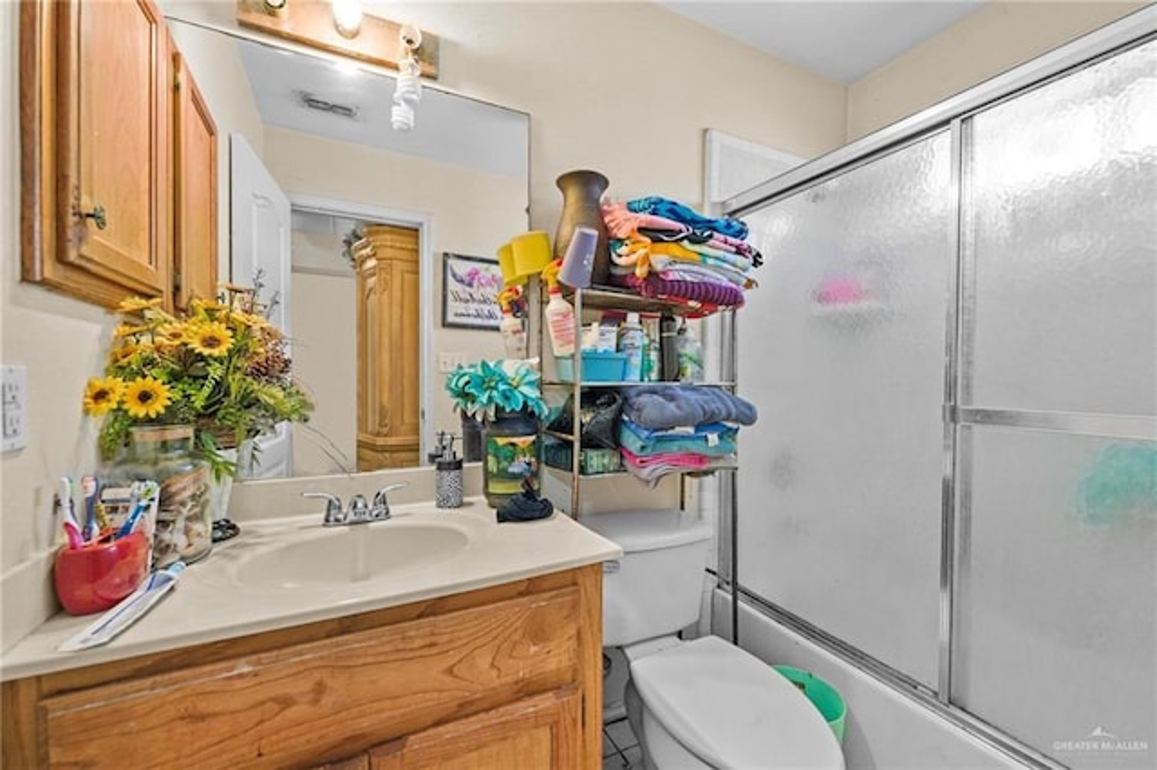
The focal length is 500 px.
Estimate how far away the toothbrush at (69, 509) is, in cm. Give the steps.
Edge pixels: (61, 478), (77, 548)
True size parallel to the image plane: about 10.2 cm
Size in the image = sqrt((77 - 61)^2 + (548 - 478)^2) = 72 px
Distance = focal length * true size / size in the image = 500 * 10.2 / 72 = 70.8 cm
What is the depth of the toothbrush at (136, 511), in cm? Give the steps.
Edge pixels: (156, 482), (112, 539)
True size parallel to the image plane: about 11.3 cm
Size in the image = sqrt((156 - 112)^2 + (539 - 482)^2) = 72 px
Distance = focal length * true size / size in the image = 500 * 11.3 / 72 = 78.5 cm
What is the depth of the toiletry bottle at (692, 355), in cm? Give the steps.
Edge pixels: (684, 320), (687, 382)
True size parallel to the image plane: about 19.2 cm
Size in the image = sqrt((687 - 684)^2 + (382 - 320)^2) = 62 px
Distance = focal length * true size / size in the image = 500 * 19.2 / 62 = 154.8 cm
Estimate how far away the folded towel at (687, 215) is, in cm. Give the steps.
Edge pixels: (630, 200), (748, 234)
True size parallel to the image plane: about 33.2 cm
Size in the image = sqrt((748 - 630)^2 + (234 - 200)^2) = 123 px
Distance = focal length * true size / size in the image = 500 * 33.2 / 123 = 135.0 cm
